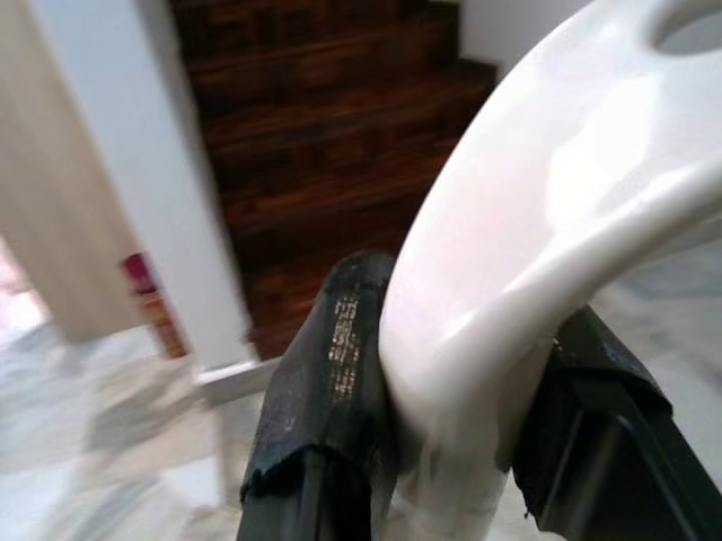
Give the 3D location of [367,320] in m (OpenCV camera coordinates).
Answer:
(0.001, 0.007, 0.063)

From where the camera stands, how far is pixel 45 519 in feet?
3.010

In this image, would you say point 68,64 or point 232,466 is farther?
point 232,466

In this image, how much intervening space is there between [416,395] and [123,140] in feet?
2.952

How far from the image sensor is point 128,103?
79.5 cm

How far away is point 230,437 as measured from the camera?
3.351 feet

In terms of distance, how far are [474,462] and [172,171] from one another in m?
0.878

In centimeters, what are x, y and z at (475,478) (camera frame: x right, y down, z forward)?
(1.7, 3.2, 6.9)

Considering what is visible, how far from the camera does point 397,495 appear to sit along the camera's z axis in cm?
7.3

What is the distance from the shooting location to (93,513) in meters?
0.910

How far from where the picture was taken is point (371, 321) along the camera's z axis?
64 millimetres

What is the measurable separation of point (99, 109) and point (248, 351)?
1.884ft

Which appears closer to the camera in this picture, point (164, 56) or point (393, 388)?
point (393, 388)

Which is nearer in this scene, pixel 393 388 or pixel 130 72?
pixel 393 388

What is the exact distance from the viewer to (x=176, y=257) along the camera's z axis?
902mm

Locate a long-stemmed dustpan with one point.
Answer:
(530, 215)

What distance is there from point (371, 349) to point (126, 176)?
895mm

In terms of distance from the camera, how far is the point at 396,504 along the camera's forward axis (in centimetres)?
7.5
